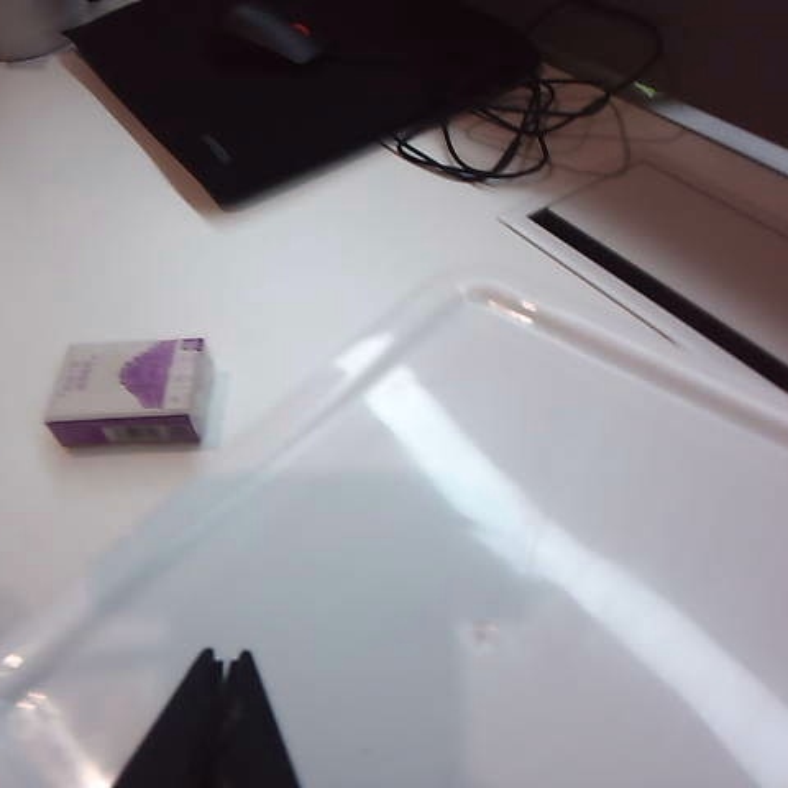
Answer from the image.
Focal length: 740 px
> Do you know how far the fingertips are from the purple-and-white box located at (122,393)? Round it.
29 cm
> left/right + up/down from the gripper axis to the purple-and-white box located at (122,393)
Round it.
8 cm to the left / 11 cm down
